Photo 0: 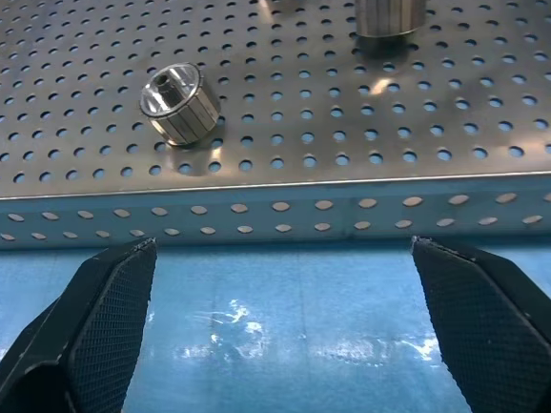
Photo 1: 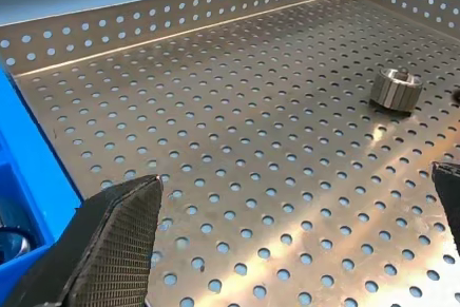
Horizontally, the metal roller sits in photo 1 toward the right.
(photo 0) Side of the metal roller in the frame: left.
